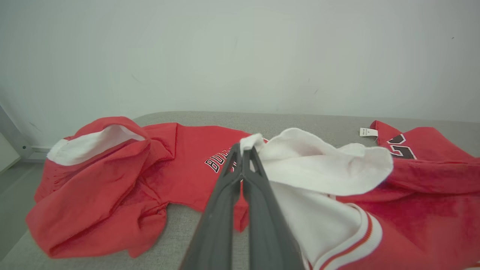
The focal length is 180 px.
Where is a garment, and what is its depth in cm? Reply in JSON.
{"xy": [124, 169], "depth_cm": 18.3}
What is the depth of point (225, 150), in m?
0.27
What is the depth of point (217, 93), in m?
0.58
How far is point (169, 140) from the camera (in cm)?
27.9
